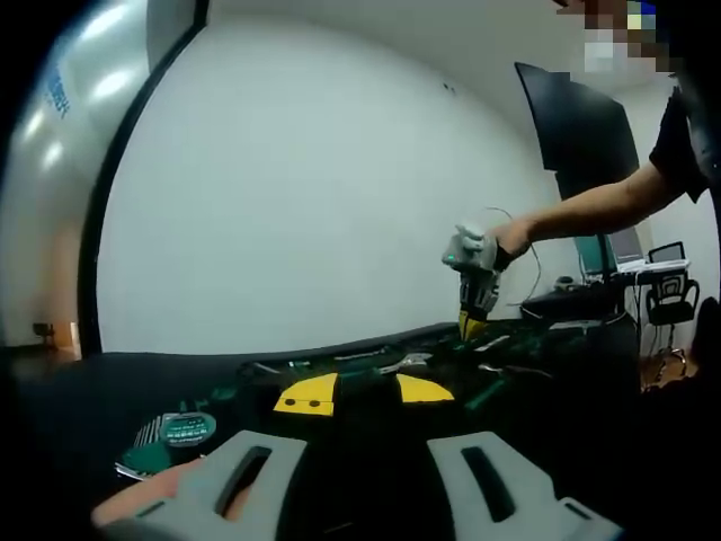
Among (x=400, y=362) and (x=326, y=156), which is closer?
(x=400, y=362)

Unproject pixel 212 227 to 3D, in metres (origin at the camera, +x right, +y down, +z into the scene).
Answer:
(-0.423, -0.121, 0.557)

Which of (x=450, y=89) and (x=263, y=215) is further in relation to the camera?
(x=450, y=89)

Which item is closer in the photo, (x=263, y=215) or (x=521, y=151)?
(x=263, y=215)

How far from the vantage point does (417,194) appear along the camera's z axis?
3.013 feet

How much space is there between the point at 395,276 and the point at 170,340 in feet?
2.428

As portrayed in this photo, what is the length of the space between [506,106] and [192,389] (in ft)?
9.436

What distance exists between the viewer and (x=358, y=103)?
854 mm

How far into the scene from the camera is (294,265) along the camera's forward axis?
0.662 metres

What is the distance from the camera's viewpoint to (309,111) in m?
0.739

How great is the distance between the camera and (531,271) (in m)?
1.318

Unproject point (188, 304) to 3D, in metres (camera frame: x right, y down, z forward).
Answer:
(-0.467, 0.091, 0.502)

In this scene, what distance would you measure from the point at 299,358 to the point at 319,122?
2.629 ft

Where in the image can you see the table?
(68, 395)

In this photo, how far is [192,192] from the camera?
0.530 m

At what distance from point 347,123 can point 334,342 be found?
804 millimetres

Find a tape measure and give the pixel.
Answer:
[180,429]

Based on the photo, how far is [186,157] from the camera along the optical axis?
519 mm

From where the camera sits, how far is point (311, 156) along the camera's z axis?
725 millimetres
